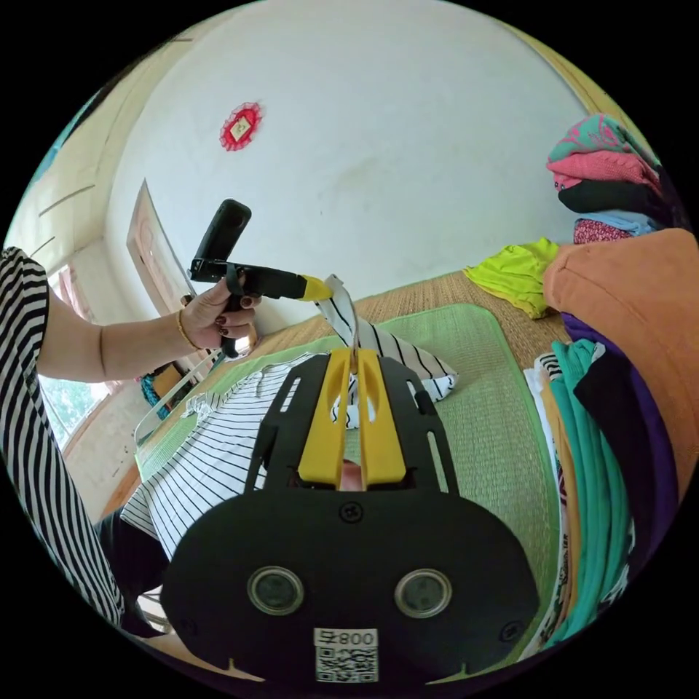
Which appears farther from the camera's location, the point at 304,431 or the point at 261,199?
the point at 261,199

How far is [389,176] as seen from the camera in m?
0.57

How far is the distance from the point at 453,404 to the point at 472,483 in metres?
0.12

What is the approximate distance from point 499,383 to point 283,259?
0.98m

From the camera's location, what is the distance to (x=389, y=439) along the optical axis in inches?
2.73

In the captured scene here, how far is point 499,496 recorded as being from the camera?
0.14 m

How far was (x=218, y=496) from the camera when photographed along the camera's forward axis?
284 millimetres

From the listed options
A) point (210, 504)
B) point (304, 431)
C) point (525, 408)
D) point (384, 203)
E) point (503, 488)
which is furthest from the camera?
point (384, 203)

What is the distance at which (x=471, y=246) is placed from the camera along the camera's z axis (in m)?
0.62

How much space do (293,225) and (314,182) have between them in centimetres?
21.2

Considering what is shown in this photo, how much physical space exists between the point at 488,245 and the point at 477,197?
18.4cm

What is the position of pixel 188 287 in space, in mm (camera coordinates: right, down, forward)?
(-1241, -520, 1250)

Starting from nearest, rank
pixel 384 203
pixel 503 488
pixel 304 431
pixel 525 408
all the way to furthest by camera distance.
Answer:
pixel 304 431
pixel 503 488
pixel 525 408
pixel 384 203

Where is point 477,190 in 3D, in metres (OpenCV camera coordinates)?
(0.454, -0.576, 0.489)

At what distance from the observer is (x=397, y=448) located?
0.07m

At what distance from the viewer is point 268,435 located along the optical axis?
0.07 metres

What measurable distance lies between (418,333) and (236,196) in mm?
1078

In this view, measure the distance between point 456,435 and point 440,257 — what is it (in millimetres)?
701

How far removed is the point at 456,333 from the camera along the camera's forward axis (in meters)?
0.40

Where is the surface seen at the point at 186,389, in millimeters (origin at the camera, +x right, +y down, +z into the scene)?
(-1971, 424, 2006)

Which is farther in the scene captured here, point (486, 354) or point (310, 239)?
point (310, 239)

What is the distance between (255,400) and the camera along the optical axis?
556 mm

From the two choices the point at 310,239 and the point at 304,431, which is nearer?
the point at 304,431
